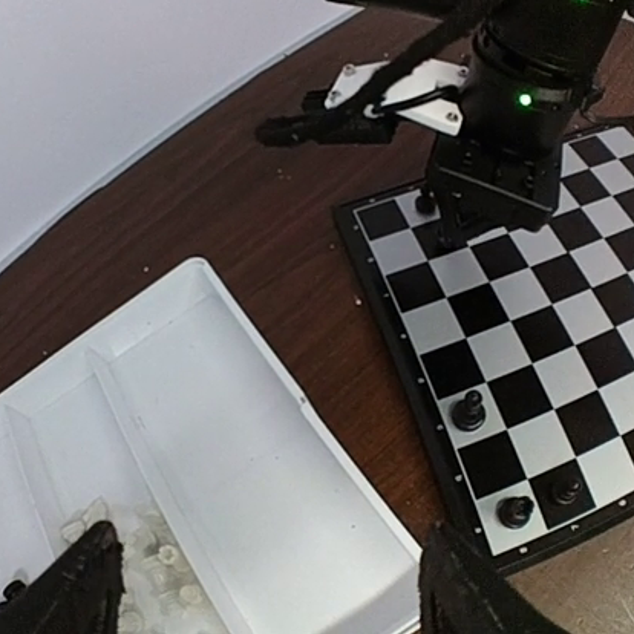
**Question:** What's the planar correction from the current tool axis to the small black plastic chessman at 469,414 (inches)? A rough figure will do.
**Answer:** Right: 4 inches and down: 3 inches.

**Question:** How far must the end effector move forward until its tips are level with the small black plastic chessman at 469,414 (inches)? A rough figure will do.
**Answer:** 6 inches.

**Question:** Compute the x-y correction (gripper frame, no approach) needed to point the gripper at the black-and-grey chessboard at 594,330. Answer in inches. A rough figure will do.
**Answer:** Right: 8 inches and down: 2 inches.

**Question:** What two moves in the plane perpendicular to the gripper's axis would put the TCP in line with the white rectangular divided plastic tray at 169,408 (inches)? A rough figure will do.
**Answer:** Left: 3 inches and down: 5 inches.

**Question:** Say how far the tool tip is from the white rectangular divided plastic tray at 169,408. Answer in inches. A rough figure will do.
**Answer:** 10 inches.

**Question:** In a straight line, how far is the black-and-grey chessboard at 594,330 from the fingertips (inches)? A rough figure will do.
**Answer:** 11 inches.

